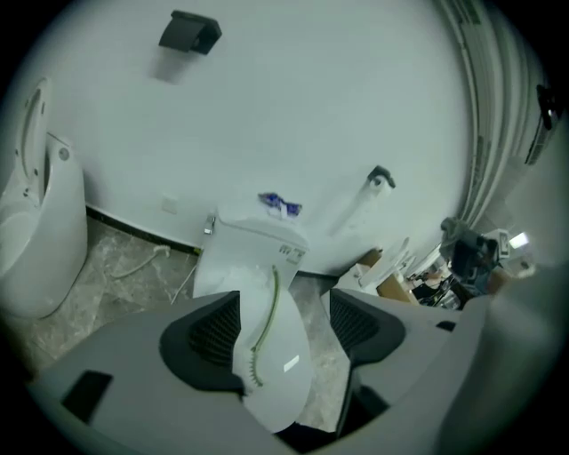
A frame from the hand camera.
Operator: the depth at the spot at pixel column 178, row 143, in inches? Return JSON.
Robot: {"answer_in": 16.2}
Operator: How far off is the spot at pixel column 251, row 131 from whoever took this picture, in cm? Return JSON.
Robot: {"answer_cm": 46.6}
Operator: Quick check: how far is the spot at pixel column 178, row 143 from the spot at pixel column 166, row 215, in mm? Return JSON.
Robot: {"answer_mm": 396}
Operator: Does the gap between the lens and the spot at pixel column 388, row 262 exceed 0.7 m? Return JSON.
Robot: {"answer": true}
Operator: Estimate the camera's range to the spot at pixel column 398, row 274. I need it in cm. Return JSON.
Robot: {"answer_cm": 116.5}
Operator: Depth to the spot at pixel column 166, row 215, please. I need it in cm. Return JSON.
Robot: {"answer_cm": 59.5}
